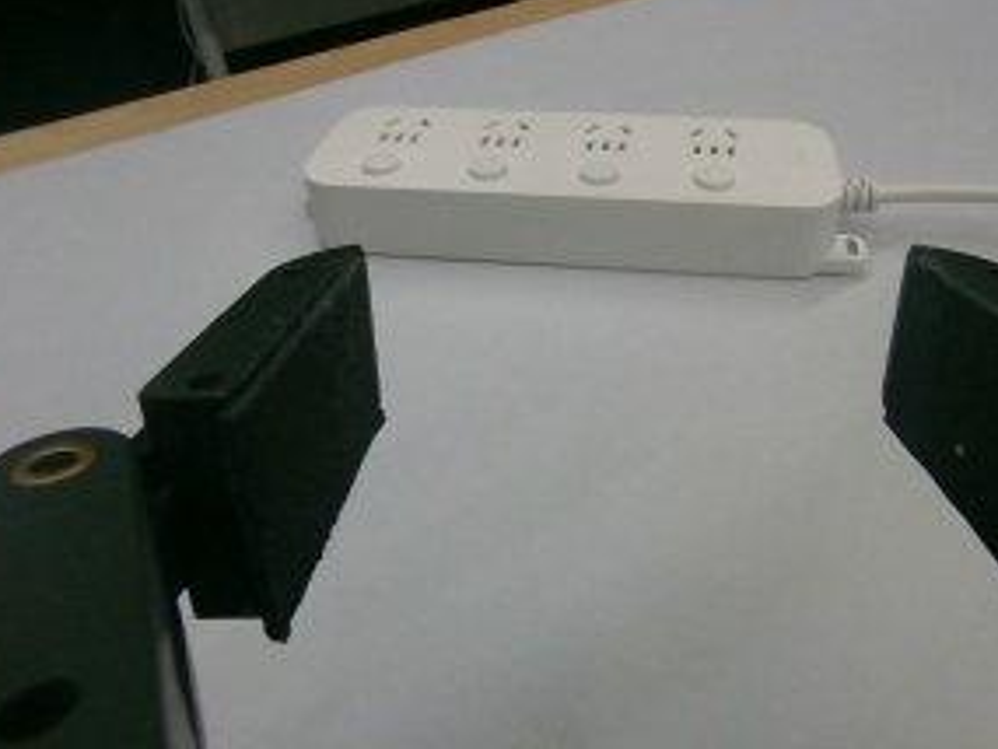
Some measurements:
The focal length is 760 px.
Can you tell how far the white power strip located at (646, 194) is from the camera?
=> About 27.5cm
Sanity check: how long is the white power strip located at (646, 194) really?
=> About 19.6cm
